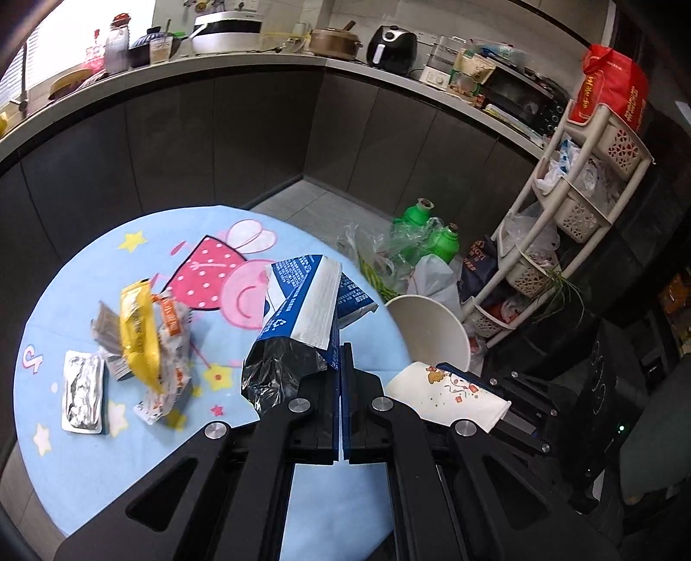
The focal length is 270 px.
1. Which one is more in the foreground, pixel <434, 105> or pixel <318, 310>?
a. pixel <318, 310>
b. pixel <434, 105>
a
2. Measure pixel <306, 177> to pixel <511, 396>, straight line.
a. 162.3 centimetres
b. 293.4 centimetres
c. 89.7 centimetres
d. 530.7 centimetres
a
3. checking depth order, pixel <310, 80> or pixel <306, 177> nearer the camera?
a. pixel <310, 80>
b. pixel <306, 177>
a
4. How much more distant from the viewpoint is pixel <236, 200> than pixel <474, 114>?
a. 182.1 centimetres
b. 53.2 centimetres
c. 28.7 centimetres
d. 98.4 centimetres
c
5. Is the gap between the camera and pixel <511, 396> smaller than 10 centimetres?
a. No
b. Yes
a
